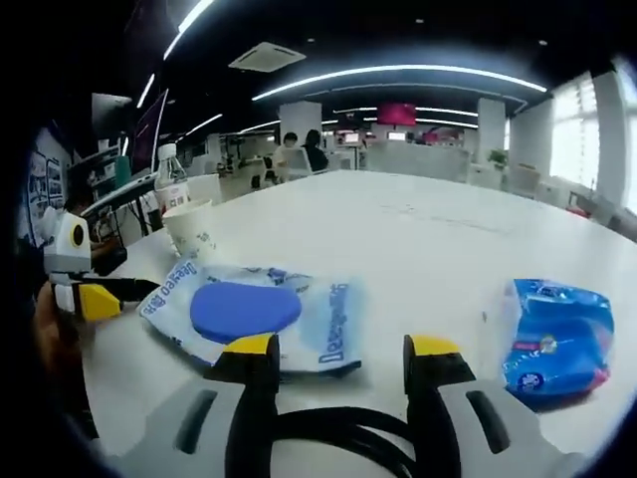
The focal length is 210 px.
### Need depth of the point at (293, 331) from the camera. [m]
0.143

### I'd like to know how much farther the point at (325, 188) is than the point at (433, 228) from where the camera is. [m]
0.306

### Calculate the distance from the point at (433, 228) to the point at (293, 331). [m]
0.300

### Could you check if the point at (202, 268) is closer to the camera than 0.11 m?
no

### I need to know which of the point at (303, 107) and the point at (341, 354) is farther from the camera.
point at (303, 107)

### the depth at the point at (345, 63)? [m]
2.899

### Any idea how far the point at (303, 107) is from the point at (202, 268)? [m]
5.259

